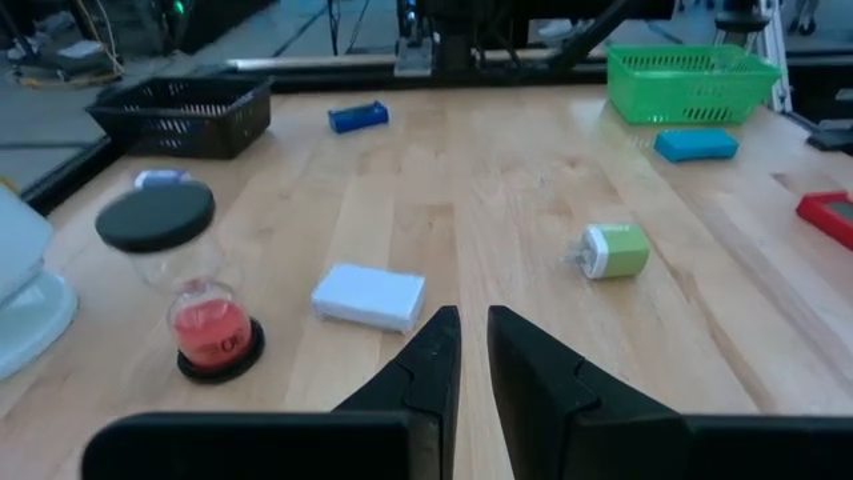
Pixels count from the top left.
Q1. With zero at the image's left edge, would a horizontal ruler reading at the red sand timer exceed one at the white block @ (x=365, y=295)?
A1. no

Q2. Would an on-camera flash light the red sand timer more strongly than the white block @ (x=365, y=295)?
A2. yes

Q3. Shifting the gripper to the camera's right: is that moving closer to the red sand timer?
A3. no

